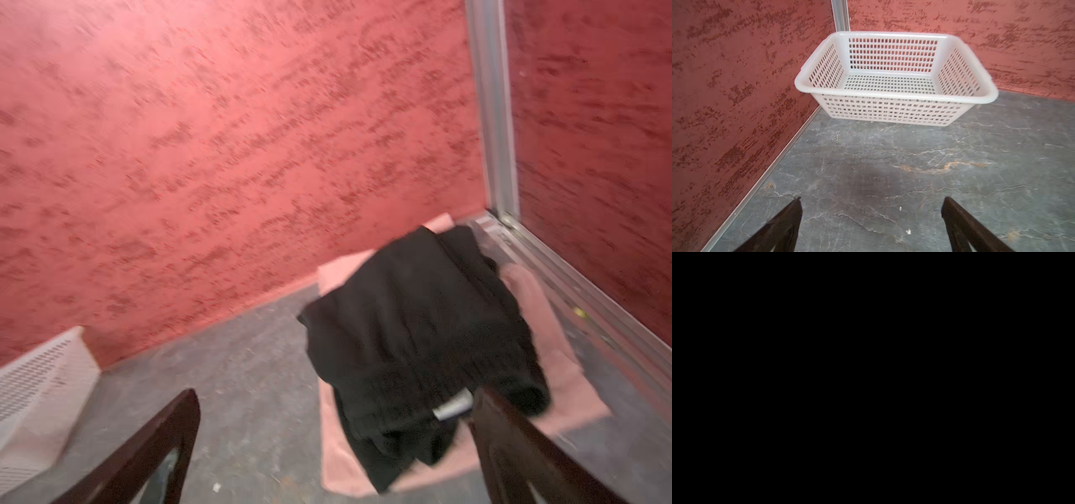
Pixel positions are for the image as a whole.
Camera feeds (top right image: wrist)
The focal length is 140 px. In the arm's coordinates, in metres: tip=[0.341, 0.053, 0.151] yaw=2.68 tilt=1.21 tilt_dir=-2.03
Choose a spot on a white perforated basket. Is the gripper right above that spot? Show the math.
White perforated basket: at (890, 109)
Spot straight below the gripper: (871, 238)
Offset right in the picture ~ 0.038 m
Offset up in the picture ~ 0.180 m
Picture right, in the arm's axes = (cos(yaw), sin(yaw)) = (cos(2.68), sin(2.68)) = (-0.895, 0.445)
Picture up, in the arm's axes = (-sin(yaw), cos(yaw)) = (-0.445, -0.895)
Move = offset right * picture right + offset up * picture up = 0.038 * (-0.895, 0.445) + 0.180 * (-0.445, -0.895) = (-0.114, -0.144) m
Target = tip + move = (0.341, 0.053) + (-0.114, -0.144) = (0.227, -0.091) m
Distance to move = sqrt((-0.114)**2 + (-0.144)**2) = 0.184 m
Lined up (within 0.02 m)? 0.184 >= 0.02, so no
